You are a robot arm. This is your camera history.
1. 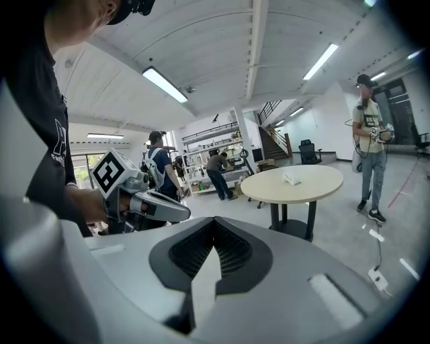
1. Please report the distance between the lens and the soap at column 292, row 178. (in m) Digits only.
0.73
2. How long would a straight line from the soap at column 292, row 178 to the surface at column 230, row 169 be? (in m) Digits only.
2.40
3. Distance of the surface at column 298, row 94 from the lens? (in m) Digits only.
2.64
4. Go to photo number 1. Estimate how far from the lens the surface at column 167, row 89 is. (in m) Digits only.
1.53
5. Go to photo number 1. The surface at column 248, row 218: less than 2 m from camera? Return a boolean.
True
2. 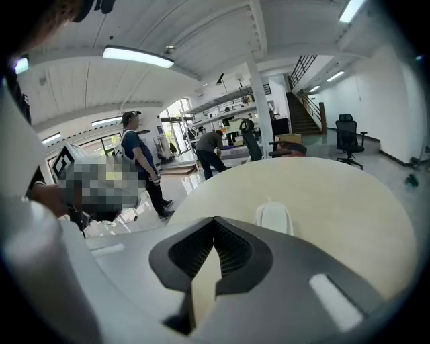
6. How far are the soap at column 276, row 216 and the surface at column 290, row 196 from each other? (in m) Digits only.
0.20
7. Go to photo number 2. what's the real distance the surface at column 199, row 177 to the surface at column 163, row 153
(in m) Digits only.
3.87
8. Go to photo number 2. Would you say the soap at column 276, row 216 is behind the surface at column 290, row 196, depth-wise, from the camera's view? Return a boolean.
False
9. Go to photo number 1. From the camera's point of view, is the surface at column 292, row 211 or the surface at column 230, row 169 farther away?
surface at column 230, row 169
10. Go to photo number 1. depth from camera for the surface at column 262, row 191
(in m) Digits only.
0.77
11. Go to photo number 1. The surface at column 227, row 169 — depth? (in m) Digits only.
3.15
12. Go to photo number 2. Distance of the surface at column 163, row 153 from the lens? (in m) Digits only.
5.65
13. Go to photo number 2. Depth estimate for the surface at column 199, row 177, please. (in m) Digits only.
3.01
